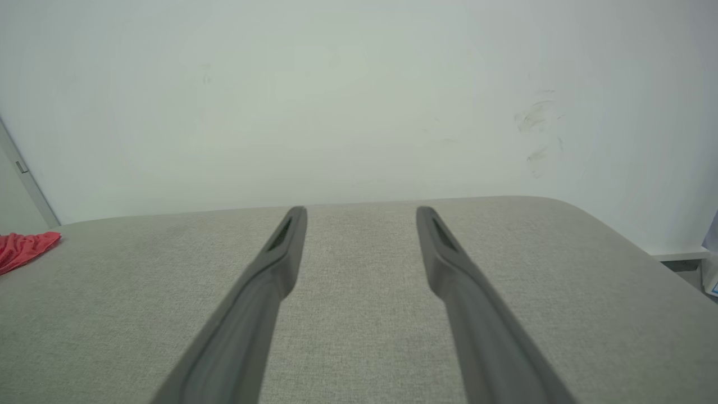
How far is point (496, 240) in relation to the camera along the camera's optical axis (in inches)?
14.70

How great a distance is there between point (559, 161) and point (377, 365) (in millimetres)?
671

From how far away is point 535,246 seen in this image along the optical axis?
0.359 m

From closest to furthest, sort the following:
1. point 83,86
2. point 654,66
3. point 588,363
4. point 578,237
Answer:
1. point 588,363
2. point 578,237
3. point 654,66
4. point 83,86

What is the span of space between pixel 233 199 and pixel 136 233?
0.284m

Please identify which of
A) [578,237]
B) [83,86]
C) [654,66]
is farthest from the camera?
[83,86]

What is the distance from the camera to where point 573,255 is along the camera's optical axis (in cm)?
33.8

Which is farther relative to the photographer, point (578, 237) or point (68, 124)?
point (68, 124)

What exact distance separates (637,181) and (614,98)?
0.231 m

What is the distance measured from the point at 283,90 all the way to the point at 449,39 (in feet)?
1.250

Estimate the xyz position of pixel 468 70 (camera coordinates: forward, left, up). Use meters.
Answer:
(0.588, -0.237, 0.286)

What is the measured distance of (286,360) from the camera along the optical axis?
0.780ft

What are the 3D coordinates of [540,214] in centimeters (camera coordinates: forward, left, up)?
(44.1, -29.3, -2.0)

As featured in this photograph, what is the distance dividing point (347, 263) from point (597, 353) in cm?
25.4

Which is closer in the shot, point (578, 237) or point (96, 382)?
point (96, 382)

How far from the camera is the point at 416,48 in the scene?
579mm

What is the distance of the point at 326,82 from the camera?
61.7cm

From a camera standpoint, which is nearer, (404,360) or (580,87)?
(404,360)

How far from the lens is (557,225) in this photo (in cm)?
40.5

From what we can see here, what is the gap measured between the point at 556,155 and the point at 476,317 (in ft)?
2.435

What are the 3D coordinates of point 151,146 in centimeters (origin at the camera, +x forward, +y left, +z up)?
(70.9, 55.1, 14.7)

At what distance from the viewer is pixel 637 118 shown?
599 millimetres

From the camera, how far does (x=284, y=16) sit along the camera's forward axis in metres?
0.570
